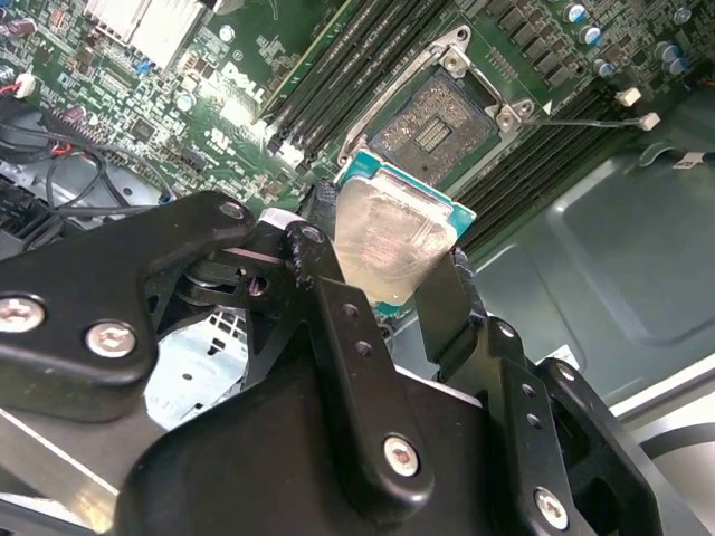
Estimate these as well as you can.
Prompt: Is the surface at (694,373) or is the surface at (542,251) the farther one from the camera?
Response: The surface at (542,251).

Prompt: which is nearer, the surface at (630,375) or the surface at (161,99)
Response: The surface at (630,375).

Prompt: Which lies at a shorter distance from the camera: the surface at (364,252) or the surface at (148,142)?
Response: The surface at (364,252).

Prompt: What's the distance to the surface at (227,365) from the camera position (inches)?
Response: 10.3 in.

